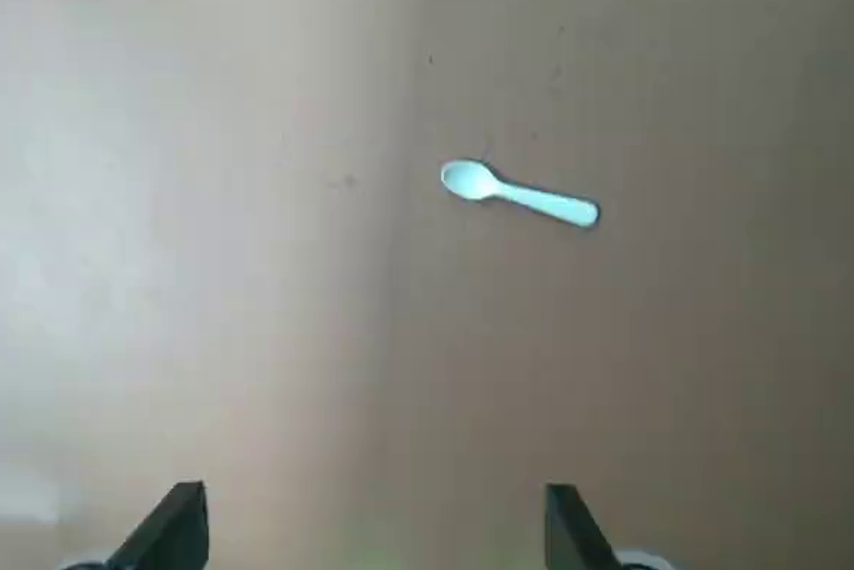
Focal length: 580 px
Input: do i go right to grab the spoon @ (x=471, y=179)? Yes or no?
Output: yes
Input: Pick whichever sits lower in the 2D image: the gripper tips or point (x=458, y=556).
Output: point (x=458, y=556)
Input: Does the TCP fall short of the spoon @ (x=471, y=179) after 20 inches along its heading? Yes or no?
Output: no
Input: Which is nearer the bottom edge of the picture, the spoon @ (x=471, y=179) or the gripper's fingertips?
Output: the gripper's fingertips
